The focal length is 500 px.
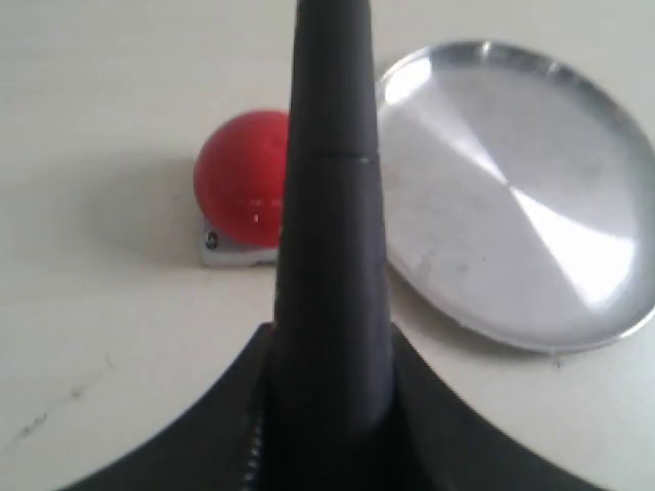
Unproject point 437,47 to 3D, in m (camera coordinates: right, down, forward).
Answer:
(0.098, -0.153, 0.441)

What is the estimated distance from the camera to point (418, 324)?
0.335m

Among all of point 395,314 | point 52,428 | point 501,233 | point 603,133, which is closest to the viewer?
point 52,428

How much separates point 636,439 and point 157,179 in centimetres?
35.9

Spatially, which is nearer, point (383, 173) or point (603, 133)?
point (383, 173)

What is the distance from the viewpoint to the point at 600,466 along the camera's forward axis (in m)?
0.312

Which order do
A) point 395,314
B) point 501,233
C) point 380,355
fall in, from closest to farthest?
point 380,355, point 395,314, point 501,233

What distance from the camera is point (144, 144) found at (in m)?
0.365

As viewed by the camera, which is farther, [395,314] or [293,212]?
[395,314]

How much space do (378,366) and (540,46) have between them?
1.614ft

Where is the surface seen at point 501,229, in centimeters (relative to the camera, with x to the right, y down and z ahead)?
(13.3, 0.5, 37.9)

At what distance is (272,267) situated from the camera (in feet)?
1.111

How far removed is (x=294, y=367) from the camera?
84mm

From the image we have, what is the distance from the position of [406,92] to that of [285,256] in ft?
1.168

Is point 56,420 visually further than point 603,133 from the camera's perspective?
No

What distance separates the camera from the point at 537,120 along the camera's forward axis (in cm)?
43.7

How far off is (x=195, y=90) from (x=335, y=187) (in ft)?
1.091

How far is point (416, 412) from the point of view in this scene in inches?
3.03

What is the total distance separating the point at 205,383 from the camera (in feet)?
0.979

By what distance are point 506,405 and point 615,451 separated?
7.3cm

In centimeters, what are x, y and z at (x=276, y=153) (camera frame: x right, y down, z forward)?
(-2.8, -4.0, 29.3)

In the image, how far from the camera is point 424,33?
0.468 m

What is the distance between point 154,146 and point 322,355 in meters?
0.318
